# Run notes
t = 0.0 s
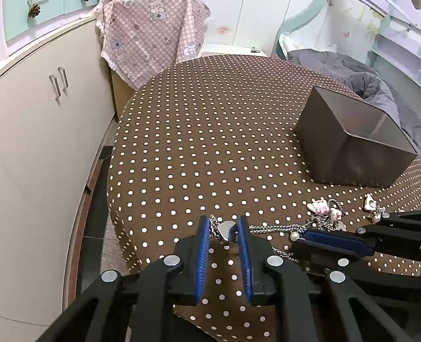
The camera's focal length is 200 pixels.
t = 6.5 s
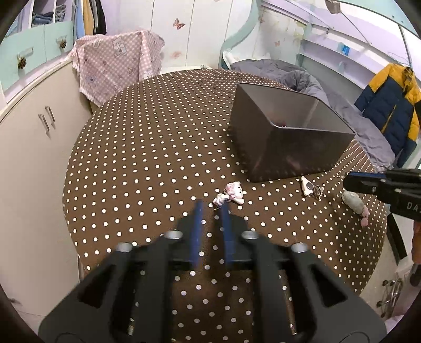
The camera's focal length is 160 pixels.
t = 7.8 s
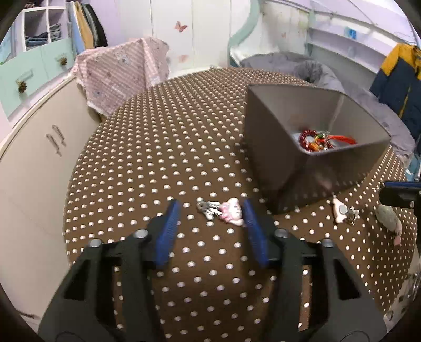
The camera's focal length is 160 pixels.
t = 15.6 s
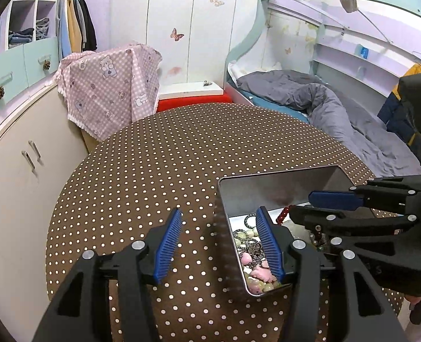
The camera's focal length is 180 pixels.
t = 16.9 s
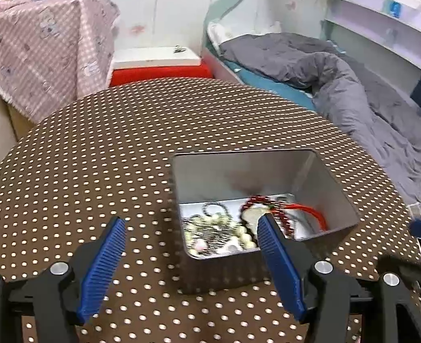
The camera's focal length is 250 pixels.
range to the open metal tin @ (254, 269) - 0.168 metres
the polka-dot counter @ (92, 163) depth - 0.265 metres
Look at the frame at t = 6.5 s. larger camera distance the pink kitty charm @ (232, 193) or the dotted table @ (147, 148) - The dotted table
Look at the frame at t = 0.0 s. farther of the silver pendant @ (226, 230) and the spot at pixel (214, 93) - The spot at pixel (214, 93)
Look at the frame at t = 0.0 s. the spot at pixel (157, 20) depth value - 0.780 metres
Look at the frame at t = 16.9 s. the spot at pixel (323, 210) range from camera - 0.221 metres
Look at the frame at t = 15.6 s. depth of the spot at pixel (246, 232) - 0.169 metres
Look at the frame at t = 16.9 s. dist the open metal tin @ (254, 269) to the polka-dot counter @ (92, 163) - 0.207 metres
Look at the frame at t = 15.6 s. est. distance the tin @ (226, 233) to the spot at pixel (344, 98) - 1.509 metres
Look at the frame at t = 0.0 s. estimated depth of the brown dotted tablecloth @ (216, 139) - 0.215 metres
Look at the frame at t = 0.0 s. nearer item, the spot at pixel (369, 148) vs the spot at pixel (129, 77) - The spot at pixel (369, 148)
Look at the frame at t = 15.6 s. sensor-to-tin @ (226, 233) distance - 0.115 metres
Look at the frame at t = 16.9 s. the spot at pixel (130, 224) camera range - 0.218 metres
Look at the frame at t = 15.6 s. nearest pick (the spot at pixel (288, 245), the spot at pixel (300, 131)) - The spot at pixel (288, 245)
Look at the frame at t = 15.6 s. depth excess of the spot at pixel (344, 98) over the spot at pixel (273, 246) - 0.942 metres
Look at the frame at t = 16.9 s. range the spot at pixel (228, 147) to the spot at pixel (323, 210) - 0.151 metres
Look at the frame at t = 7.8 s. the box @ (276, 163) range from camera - 0.102 metres
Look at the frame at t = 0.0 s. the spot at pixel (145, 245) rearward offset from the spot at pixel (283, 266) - 0.064 metres
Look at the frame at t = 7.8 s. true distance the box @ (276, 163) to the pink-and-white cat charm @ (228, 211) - 0.050 metres
